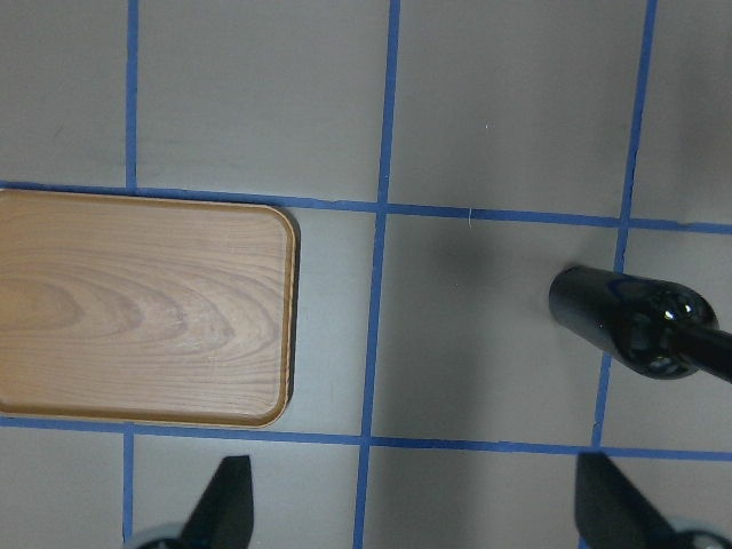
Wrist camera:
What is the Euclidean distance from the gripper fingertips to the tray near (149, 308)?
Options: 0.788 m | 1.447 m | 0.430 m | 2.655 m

0.430 m

